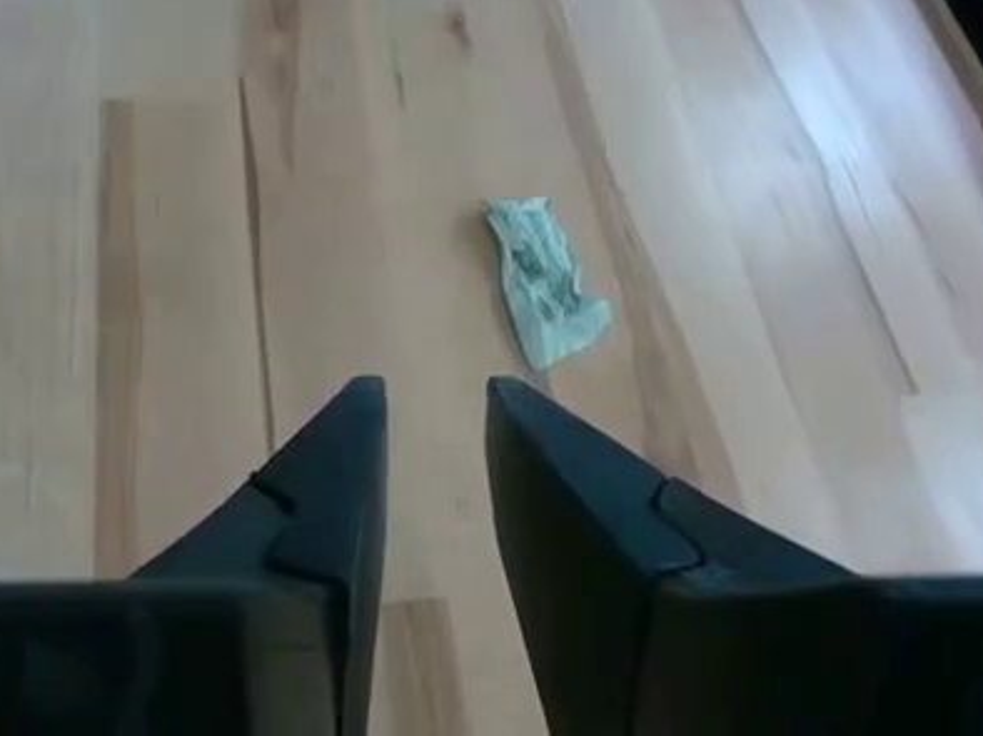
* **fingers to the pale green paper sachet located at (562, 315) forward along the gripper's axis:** 5.4 inches
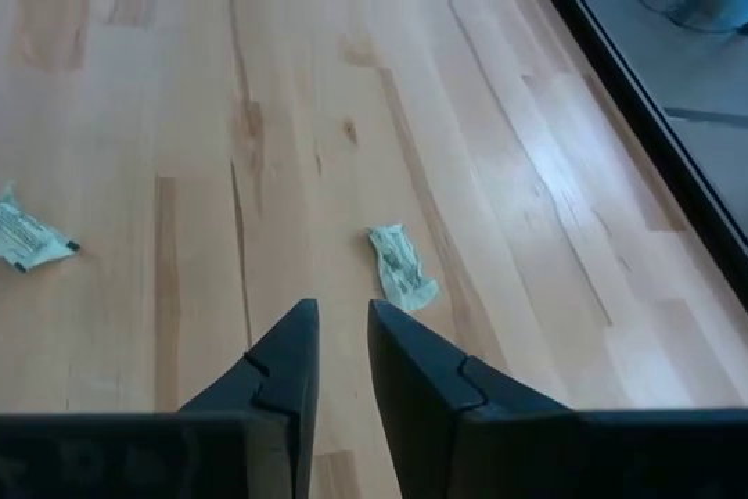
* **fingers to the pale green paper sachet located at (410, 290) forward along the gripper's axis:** 5.3 inches
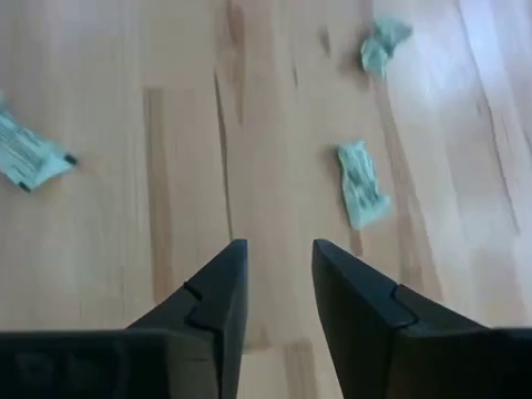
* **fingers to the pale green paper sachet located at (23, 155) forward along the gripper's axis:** 3.0 inches
